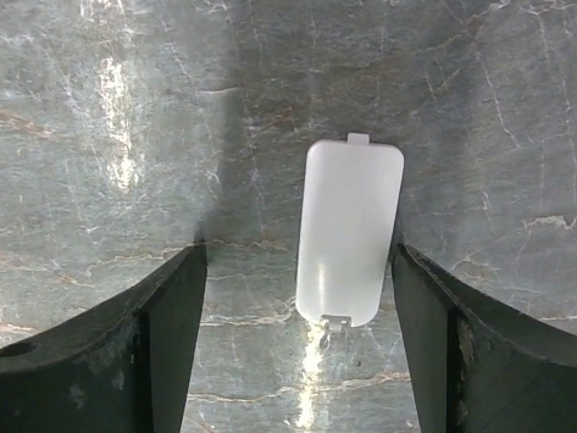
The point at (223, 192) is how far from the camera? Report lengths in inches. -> Approximately 5.6 inches.
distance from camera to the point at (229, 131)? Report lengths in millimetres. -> Approximately 132 millimetres.
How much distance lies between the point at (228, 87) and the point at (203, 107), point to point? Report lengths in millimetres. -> Approximately 9 millimetres.
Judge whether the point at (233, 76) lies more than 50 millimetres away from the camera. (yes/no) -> Yes.
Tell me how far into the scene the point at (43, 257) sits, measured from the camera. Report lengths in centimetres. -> Approximately 15.6 centimetres.
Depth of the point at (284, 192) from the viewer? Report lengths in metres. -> Approximately 0.142 metres.
